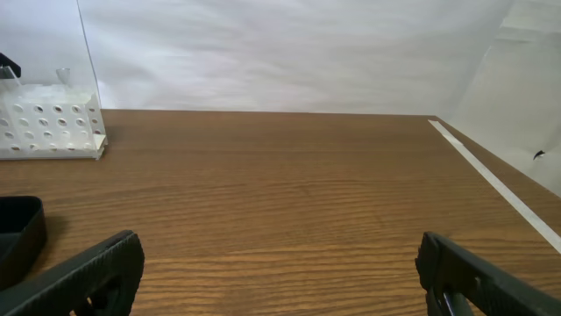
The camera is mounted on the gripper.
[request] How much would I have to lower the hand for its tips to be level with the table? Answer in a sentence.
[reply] The drop is 175 mm.
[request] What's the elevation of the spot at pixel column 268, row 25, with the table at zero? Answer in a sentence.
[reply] It's 180 mm up.
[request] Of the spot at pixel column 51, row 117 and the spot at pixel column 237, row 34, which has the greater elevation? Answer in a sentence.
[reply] It's the spot at pixel column 237, row 34.
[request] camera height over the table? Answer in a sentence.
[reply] It's 254 mm up.
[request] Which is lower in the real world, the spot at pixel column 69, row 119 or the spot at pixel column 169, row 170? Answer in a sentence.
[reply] It's the spot at pixel column 169, row 170.
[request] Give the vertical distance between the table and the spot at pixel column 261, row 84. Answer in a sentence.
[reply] Its height is 64 mm.
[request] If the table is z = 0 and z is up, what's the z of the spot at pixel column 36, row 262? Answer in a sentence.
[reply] Its height is 0 mm.
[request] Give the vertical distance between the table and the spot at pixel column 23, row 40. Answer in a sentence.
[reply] It's 122 mm up.
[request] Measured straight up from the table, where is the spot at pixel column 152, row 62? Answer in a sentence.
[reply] Its height is 98 mm.
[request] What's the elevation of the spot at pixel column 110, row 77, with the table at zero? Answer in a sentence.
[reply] It's 65 mm up.
